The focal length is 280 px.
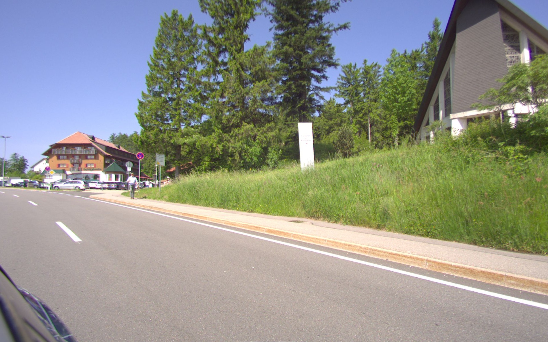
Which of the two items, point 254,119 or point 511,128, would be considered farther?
point 254,119

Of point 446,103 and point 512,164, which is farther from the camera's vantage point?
point 446,103

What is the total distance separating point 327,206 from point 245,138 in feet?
52.2

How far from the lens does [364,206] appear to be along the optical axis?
8.38 meters

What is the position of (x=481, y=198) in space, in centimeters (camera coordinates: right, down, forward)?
(498, 64, 669)

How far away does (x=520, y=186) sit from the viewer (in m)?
6.51

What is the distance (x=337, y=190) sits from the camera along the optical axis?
9813 millimetres

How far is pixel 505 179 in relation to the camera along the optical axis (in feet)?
22.4

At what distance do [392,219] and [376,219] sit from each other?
0.41 metres

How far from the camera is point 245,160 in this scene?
27453 mm

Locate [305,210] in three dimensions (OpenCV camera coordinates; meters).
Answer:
(1.28, 1.41, 10.28)

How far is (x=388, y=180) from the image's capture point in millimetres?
9015

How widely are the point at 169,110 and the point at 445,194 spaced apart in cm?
2629

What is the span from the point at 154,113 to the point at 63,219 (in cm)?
2021

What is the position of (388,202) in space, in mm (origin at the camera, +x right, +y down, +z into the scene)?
(3258, 857, 7804)

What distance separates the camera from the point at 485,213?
619cm

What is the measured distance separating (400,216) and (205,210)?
7.96 meters

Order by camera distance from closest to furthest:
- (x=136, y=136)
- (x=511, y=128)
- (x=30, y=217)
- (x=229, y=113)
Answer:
(x=511, y=128) < (x=30, y=217) < (x=229, y=113) < (x=136, y=136)

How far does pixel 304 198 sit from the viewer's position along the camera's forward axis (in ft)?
35.0

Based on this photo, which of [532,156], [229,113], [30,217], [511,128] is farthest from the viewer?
[229,113]

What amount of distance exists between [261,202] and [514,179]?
8.06 metres

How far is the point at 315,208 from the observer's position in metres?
9.75

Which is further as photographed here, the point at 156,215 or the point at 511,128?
the point at 156,215
